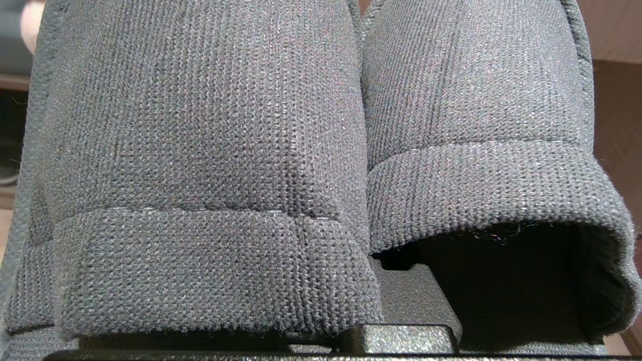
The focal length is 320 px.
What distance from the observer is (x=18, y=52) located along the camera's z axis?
63.3 cm

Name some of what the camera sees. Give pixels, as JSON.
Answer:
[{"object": "slippers", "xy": [200, 151]}]

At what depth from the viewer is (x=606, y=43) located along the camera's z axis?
0.50 metres
